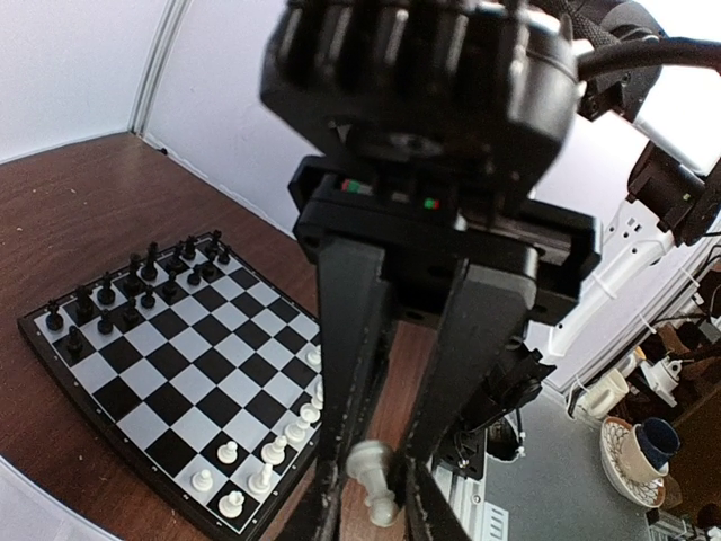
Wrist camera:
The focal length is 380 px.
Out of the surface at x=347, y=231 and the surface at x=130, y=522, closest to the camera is the surface at x=347, y=231.
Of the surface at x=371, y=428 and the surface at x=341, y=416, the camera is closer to the surface at x=341, y=416.
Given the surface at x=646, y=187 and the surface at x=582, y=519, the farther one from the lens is the surface at x=582, y=519.
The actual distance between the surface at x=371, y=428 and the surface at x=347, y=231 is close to 33.4 centimeters.
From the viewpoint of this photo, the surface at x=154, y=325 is 32.6 centimeters away.
